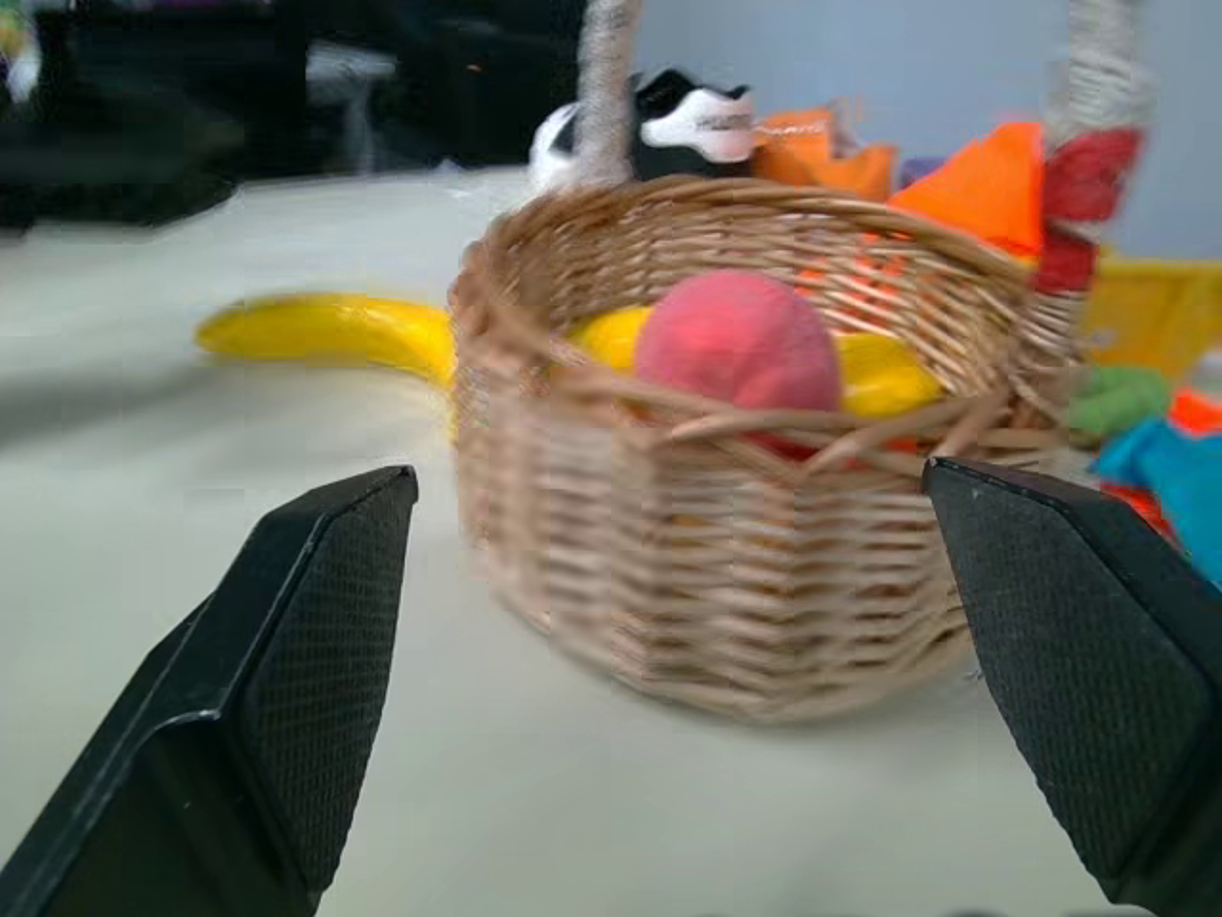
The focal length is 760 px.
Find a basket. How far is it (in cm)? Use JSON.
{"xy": [739, 581], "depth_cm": 18.0}
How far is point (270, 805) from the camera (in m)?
0.06
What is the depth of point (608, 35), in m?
0.26
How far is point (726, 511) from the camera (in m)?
0.17
